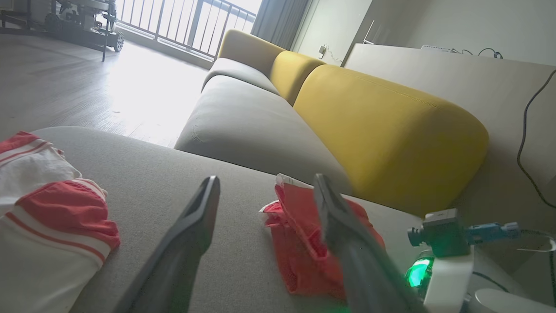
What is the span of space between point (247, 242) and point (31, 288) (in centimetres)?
21.1

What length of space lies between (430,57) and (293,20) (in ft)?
8.435

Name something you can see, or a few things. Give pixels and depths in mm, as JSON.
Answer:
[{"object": "garment", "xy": [298, 248], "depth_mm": 303}]

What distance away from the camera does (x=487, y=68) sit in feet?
2.766

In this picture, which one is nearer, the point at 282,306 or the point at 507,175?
the point at 282,306

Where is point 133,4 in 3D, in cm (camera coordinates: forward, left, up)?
(290.4, 193.4, 202.9)

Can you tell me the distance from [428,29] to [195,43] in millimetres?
2910

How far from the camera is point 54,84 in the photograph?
1.232m

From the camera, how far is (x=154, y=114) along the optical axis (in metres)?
1.414

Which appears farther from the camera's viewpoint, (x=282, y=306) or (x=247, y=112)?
(x=247, y=112)

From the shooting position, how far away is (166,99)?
1706mm

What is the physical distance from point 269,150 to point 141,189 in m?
0.432

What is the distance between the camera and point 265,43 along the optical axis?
2.478 metres

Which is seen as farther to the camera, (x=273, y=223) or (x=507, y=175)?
(x=507, y=175)

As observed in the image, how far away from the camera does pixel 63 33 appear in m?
1.934

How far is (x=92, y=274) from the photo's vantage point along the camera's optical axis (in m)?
0.201

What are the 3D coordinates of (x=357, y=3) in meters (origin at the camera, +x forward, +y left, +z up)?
(1.830, -0.625, 1.206)

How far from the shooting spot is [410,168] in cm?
71.8
